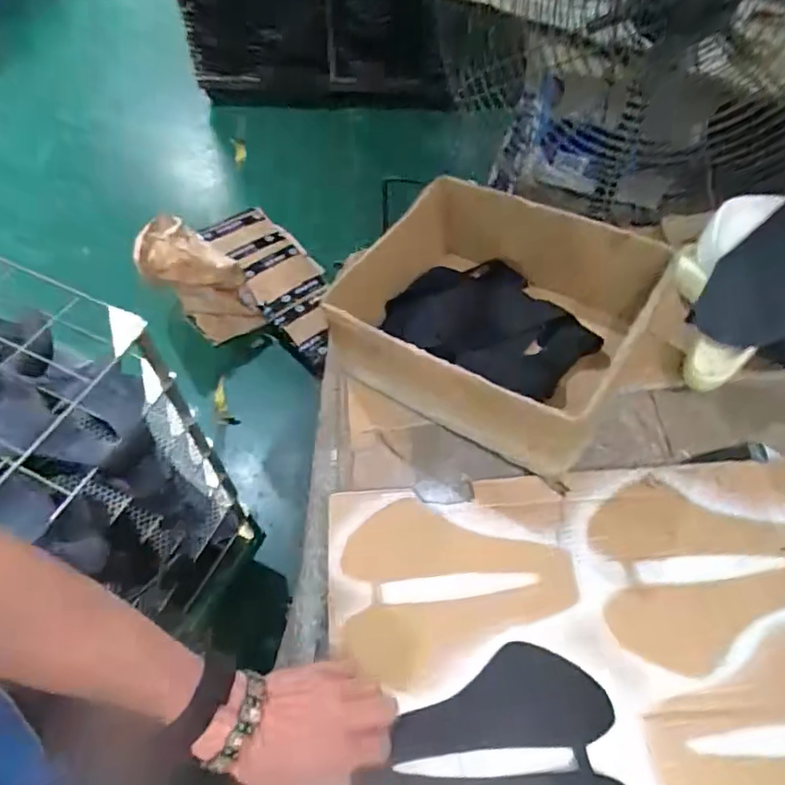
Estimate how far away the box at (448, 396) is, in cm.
69.5
